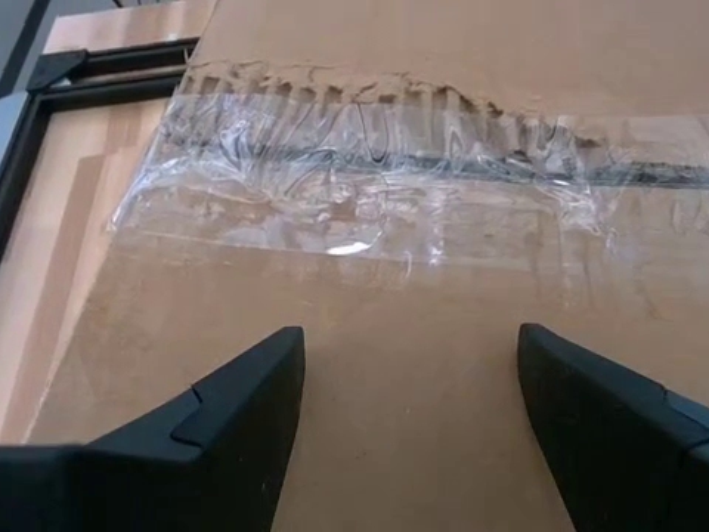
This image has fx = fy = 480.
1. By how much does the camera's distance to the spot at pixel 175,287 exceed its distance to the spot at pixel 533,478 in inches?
Roughly 1.2 in farther from the camera.
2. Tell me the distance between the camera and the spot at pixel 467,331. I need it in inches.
The depth is 4.6 in.
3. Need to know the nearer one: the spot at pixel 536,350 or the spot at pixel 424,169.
Looks like the spot at pixel 536,350.
